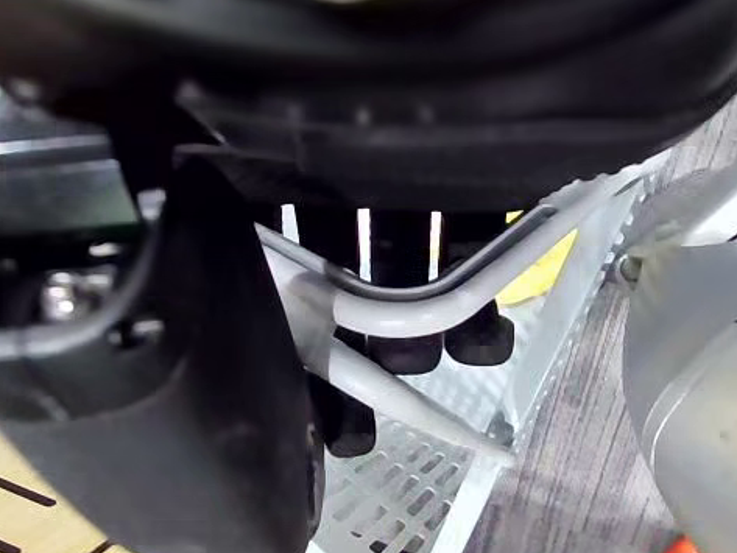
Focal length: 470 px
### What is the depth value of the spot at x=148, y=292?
48 millimetres

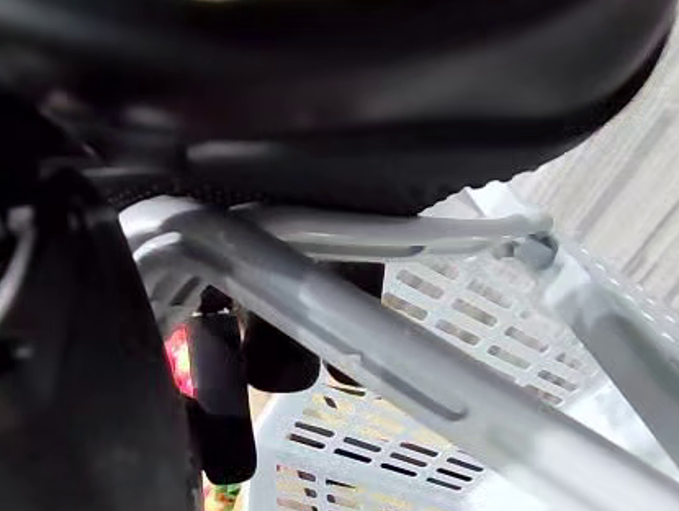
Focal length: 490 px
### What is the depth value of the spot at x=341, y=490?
316 millimetres

